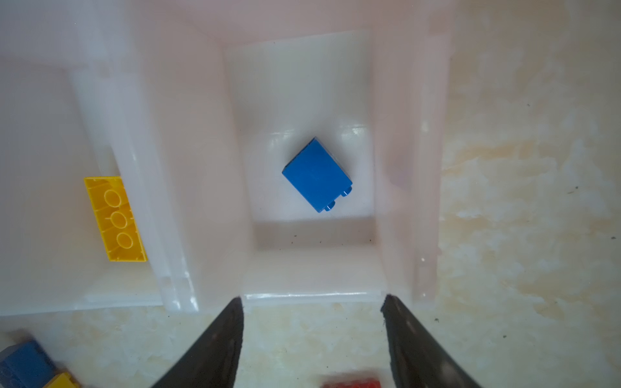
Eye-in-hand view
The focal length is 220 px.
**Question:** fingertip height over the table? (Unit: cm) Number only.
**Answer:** 8.6

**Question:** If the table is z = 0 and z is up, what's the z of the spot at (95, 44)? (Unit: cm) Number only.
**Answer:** 8.0

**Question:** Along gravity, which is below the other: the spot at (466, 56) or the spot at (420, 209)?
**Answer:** spot at (466, 56)

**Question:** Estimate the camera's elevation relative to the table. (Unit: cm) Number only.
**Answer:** 16.2

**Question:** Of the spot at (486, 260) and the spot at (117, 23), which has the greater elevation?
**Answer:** spot at (117, 23)

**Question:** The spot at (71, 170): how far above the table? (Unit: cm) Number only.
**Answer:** 2.3

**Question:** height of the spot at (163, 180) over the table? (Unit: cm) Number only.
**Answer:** 8.1

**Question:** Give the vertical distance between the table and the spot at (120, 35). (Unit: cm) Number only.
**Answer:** 8.0

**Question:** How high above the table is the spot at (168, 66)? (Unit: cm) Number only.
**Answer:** 6.6

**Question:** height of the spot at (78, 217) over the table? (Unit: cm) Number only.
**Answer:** 2.9

